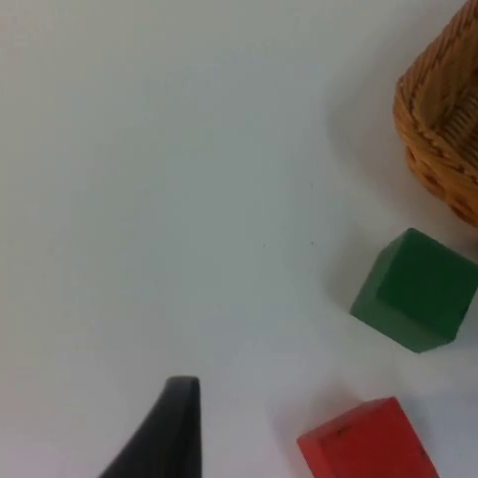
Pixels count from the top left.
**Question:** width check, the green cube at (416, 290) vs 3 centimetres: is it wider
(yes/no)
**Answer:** yes

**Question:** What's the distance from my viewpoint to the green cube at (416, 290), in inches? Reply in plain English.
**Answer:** The green cube at (416, 290) is at a depth of 13.5 inches.

